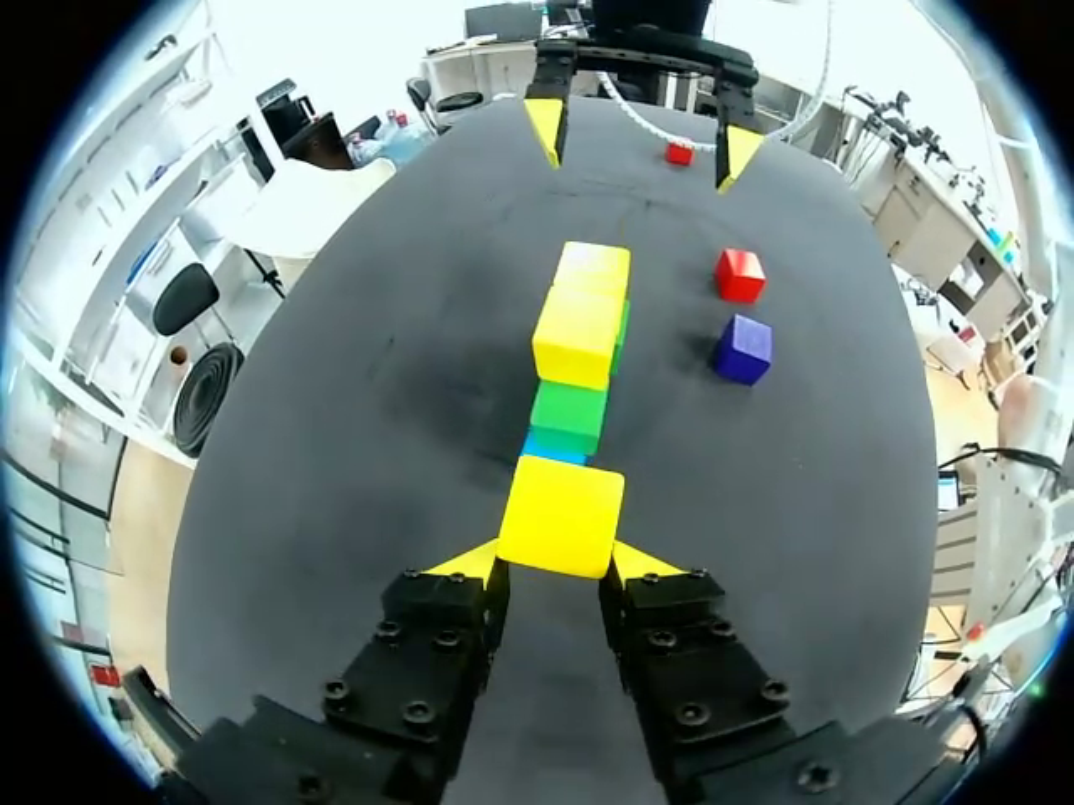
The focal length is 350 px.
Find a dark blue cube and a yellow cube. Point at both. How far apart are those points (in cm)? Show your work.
Dark blue cube: pixel (742, 347), depth: about 19.8 cm
Yellow cube: pixel (563, 515), depth: about 9.4 cm
Gap across the image: about 13.5 cm
Depth gap = 19.8 - 9.4 = 10.4 cm
Straight-line distance = sqrt(gap across the image^2 + depth gap^2) = sqrt(13.5^2 + 10.4^2) = 17.0 cm
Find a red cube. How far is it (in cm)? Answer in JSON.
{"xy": [739, 274], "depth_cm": 22.6}
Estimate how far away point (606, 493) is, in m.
0.097
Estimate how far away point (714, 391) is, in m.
0.221
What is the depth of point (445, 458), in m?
0.213
